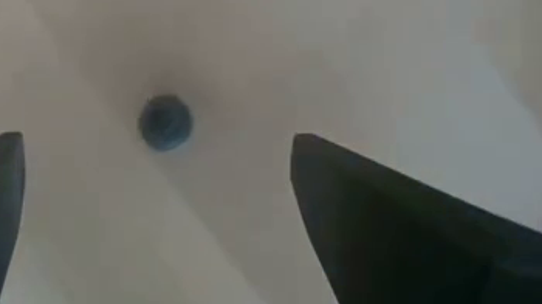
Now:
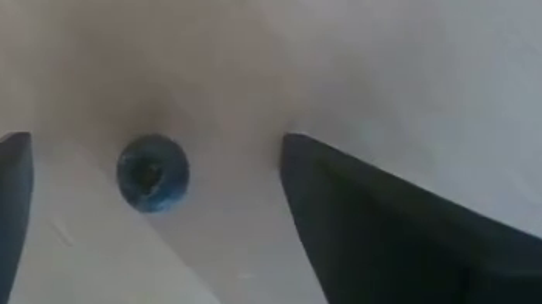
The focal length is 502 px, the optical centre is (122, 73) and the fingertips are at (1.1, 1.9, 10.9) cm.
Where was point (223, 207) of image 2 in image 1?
[217, 152]
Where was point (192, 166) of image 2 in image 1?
[195, 119]
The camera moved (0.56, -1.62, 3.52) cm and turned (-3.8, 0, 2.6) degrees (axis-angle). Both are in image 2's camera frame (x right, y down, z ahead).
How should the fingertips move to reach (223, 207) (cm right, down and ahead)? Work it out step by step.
In image 1: (217, 152)
Lens distortion: small
With the camera's turn undone = (217, 152) rotated by (3.8, 0, -2.6) degrees = (219, 114)
Shift in y = 114 - 207 = -93 px
Pixels from centre = 114 - 73 = 41 px
Depth = (focal length * move down - pixels from centre * move ahead) / shift = (502 * (-1.62) - 41 * 3.52) / (-93) = (-813.24 - 144.32) / (-93) = -957.56 / (-93) = 10.3 cm
Right of the camera = (x - centre x) * depth / focal length = (223 - 122) * 10.3 / 502 = 2.1 cm
Down from the camera = (y - centre y) * depth / focal length = (207 - 73) * 10.3 / 502 = 2.7 cm
From the fingertips = (right, down, depth) - fingertips = (2.1, 2.7, 10.3) - (1.1, 1.9, 10.9) = (1.0, 0.8, -0.6) cm
Between the fingers? yes
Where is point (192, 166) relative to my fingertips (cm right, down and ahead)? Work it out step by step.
In image 1: (195, 119)
Lens distortion: small
With the camera's turn undone = (195, 119) rotated by (3.8, 0, -2.6) degrees = (196, 82)
Shift in y = 82 - 166 = -84 px
Pixels from centre = 82 - 73 = 9 px
Depth = (focal length * move down - pixels from centre * move ahead) / shift = (502 * (-1.62) - 9 * 3.52) / (-84) = (-813.24 - 31.68) / (-84) = -844.92 / (-84) = 10.1 cm
Right of the camera = (x - centre x) * depth / focal length = (192 - 122) * 10.1 / 502 = 1.4 cm
Down from the camera = (y - centre y) * depth / focal length = (166 - 73) * 10.1 / 502 = 1.9 cm
From the fingertips = (right, down, depth) - fingertips = (1.4, 1.9, 10.1) - (1.1, 1.9, 10.9) = (0.3, 0.0, -0.8) cm
Between the fingers? yes
